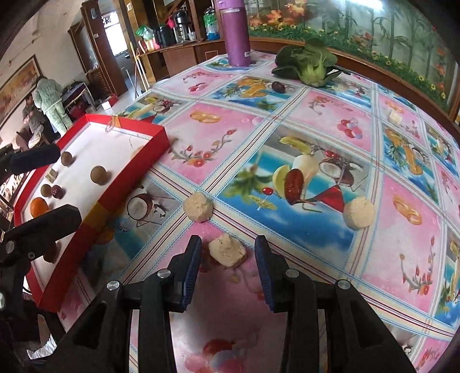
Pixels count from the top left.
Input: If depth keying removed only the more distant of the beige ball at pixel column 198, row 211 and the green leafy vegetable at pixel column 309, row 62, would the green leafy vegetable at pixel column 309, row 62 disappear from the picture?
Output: yes
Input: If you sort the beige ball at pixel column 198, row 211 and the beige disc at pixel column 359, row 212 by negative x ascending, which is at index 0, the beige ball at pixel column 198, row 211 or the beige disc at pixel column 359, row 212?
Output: the beige disc
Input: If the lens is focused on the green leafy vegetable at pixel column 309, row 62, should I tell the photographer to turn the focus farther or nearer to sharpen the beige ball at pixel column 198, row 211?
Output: nearer
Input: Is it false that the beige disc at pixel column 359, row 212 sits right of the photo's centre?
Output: no
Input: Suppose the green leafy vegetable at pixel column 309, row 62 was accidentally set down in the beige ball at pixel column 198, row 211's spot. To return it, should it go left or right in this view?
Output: right
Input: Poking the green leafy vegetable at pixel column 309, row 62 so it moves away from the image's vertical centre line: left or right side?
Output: left
